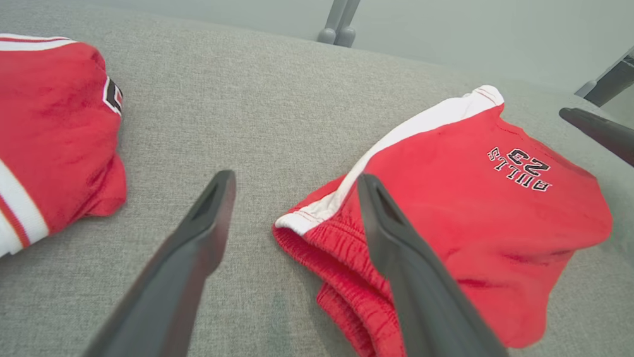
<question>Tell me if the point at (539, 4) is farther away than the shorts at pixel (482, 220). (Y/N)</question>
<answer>Y</answer>
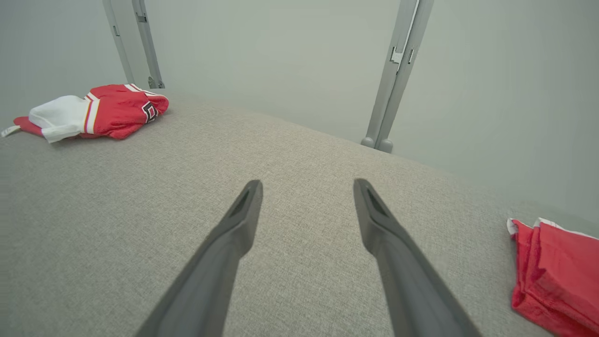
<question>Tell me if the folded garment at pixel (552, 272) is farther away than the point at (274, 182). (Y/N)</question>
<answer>N</answer>
